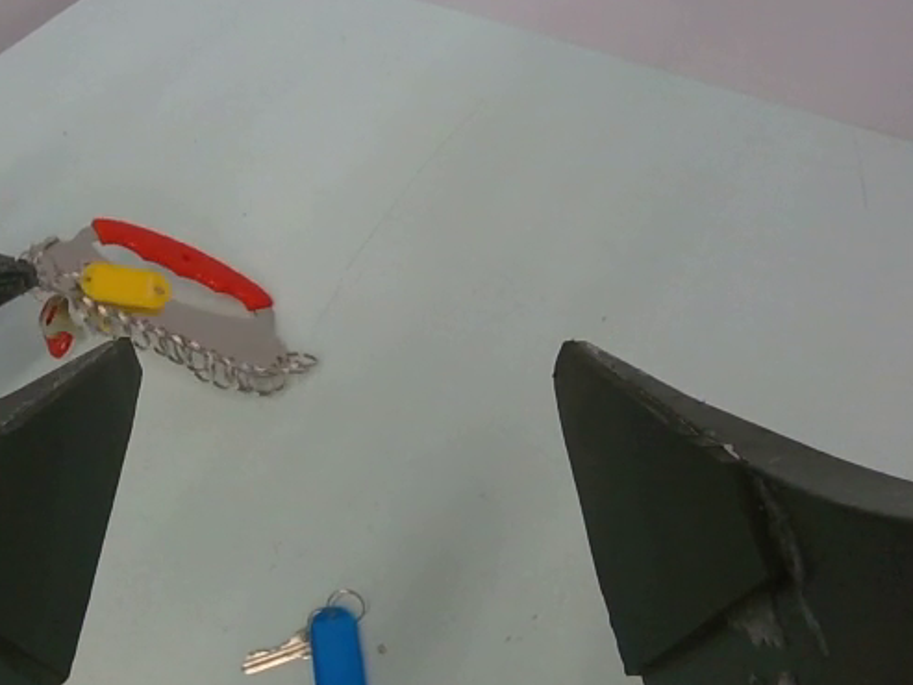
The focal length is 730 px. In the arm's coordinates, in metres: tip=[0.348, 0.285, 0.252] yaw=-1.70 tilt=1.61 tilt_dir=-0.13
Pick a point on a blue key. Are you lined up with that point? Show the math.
Blue key: pixel (339, 680)
Where the gripper would land if lowered vertically: (419, 653)
Gap right in the image ≈ -0.035 m
Gap up in the image ≈ -0.011 m
Image right, in the arm's axes = (cos(yaw), sin(yaw)) = (cos(-1.70), sin(-1.70)) = (-0.129, -0.992)
Image up, in the arm's axes = (-sin(yaw), cos(yaw)) = (0.992, -0.129)
Move = gap right × image right + gap up × image up = -0.035 × (-0.129, -0.992) + (-0.011) × (0.992, -0.129) = (-0.006, 0.036) m
Target = tip + move = (0.348, 0.285) + (-0.006, 0.036) = (0.342, 0.321) m
Length of the move = √((-0.006)² + 0.036²) = 0.036 m
Lined up (within 0.02 m)? 0.036 ≥ 0.02, so no
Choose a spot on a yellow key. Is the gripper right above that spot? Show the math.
Yellow key: pixel (123, 286)
Where the gripper would land if lowered vertically: (419, 653)
Gap right in the image ≈ -0.144 m
Gap up in the image ≈ 0.167 m
Image right, in the arm's axes = (cos(yaw), sin(yaw)) = (cos(-1.70), sin(-1.70)) = (-0.129, -0.992)
Image up, in the arm's axes = (-sin(yaw), cos(yaw)) = (0.992, -0.129)
Move = gap right × image right + gap up × image up = -0.144 × (-0.129, -0.992) + 0.167 × (0.992, -0.129) = (0.184, 0.121) m
Target = tip + move = (0.348, 0.285) + (0.184, 0.121) = (0.532, 0.406) m
Length of the move = √(0.184² + 0.121²) = 0.220 m
Lined up (within 0.02 m)? 0.220 ≥ 0.02, so no
